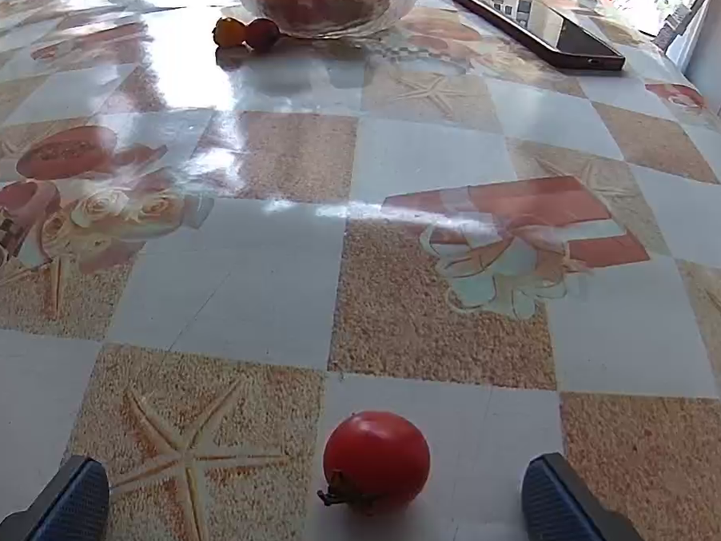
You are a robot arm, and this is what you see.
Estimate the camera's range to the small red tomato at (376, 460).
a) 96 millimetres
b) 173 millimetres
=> a
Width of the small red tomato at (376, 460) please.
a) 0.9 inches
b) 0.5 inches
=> a
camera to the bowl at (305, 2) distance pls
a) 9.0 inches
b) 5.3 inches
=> a
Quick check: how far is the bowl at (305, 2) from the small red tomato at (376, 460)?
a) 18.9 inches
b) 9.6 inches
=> b
